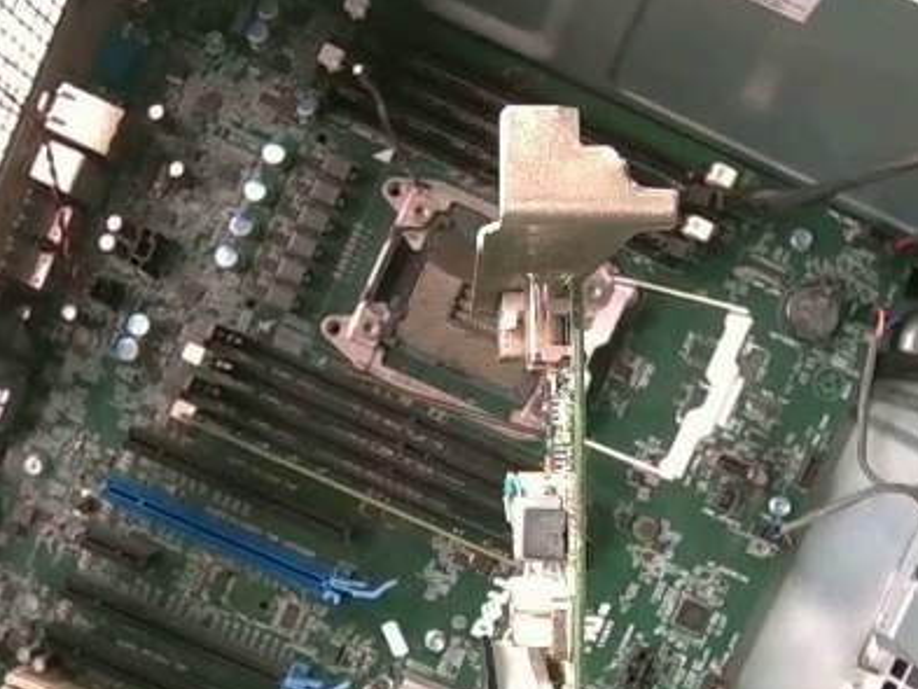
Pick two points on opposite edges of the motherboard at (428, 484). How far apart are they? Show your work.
Real size ≈ 29.3 cm
Endpoints: (39, 303), (747, 632)
Apparent size = √((747 - 39)² + (632 - 303)²) = 781 px
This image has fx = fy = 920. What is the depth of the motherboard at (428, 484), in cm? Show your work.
Distance = focal length × real size / apparent size = 920 × 29.3 / 781 = 34.5 cm
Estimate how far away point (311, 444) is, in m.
0.34
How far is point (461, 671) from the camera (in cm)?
35.2
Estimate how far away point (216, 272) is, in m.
0.34
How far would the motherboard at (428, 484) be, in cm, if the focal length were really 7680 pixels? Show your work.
Distance = focal length × real size / apparent size = 7680 × 29.3 / 781 = 288.1 cm
